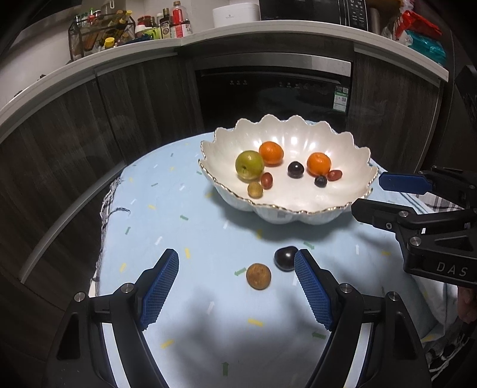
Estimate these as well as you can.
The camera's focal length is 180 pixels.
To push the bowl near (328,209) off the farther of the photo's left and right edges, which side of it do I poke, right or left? right
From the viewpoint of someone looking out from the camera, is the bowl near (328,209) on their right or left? right
